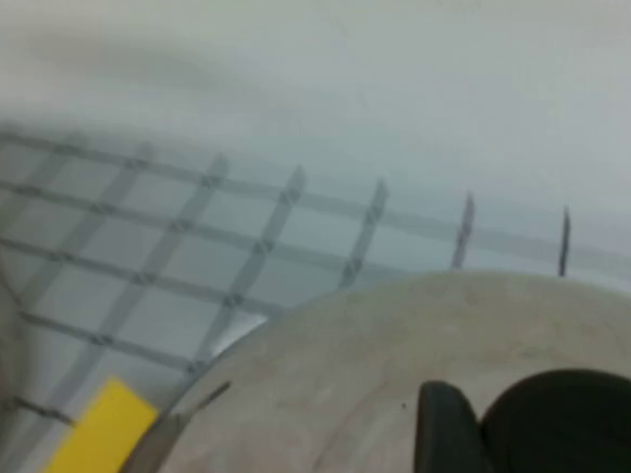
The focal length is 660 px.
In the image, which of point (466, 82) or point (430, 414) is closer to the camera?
point (430, 414)

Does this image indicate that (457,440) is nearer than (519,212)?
Yes

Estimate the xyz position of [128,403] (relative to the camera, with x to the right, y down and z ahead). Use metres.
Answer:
(-0.079, 0.071, 0.277)

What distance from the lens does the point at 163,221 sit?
393 mm

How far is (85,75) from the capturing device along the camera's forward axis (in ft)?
1.36

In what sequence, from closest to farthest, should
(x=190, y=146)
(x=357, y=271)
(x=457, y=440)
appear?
(x=457, y=440) < (x=357, y=271) < (x=190, y=146)

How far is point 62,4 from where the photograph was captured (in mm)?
388

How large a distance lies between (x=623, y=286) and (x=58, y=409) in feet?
0.95

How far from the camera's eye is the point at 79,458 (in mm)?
256

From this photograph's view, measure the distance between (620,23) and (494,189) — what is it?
0.11 metres

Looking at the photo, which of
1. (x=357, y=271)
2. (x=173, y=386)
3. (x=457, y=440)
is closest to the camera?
(x=457, y=440)

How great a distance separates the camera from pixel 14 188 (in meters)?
0.42

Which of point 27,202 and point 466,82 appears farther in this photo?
point 27,202

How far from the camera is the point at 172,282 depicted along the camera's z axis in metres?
0.35

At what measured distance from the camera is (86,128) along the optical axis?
0.44m

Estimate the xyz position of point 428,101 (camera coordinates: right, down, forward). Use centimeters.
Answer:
(6.0, -7.2, 35.5)

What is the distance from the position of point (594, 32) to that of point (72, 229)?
0.967 feet

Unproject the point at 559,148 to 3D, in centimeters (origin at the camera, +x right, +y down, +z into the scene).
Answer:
(12.6, -4.6, 34.9)

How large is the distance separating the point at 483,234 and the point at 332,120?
0.11m

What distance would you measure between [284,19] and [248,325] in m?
0.16

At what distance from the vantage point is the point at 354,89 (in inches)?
14.30

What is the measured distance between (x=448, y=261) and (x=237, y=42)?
168 mm

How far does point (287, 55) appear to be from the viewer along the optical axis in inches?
14.29
